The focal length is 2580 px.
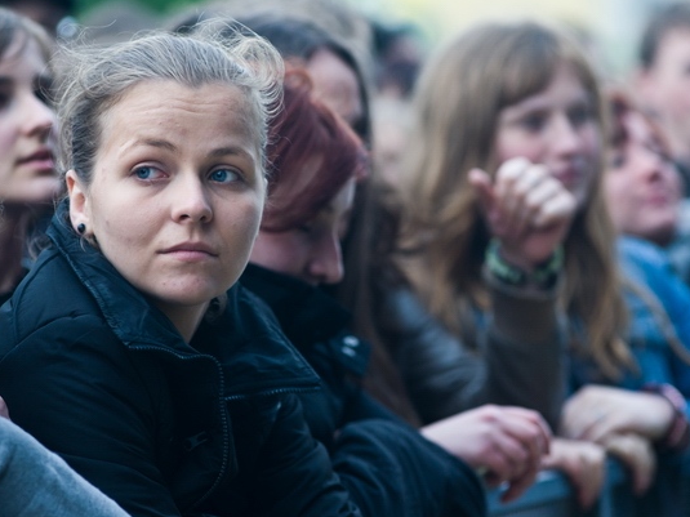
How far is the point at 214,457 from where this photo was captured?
424cm

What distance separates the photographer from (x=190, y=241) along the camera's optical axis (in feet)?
13.8

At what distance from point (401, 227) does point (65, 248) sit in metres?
3.56

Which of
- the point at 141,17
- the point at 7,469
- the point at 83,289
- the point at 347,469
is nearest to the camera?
the point at 7,469

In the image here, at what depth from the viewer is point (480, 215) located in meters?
8.11

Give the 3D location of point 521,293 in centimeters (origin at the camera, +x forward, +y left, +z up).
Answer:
(683, -47, -9)

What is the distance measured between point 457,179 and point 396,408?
1.69m

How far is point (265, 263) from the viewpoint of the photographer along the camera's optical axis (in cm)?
572

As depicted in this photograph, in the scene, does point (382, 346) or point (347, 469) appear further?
point (382, 346)

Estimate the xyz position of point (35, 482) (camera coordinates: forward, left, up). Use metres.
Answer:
(3.60, 0.43, -0.31)

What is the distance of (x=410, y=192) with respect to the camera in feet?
27.3

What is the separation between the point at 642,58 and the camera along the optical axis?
54.1ft

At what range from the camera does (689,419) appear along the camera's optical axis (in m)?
7.55

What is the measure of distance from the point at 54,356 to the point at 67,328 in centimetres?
6

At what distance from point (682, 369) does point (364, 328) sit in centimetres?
188

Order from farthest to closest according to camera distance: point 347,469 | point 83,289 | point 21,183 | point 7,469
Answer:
point 21,183
point 347,469
point 83,289
point 7,469

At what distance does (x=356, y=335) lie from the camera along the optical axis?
673cm

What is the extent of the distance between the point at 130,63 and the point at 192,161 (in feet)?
0.87

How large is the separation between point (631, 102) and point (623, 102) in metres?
0.03

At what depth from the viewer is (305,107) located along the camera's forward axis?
5.65 metres

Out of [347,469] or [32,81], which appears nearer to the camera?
[347,469]

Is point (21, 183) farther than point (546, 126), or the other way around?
point (546, 126)

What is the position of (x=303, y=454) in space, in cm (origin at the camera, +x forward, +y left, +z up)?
(474, 8, -36)
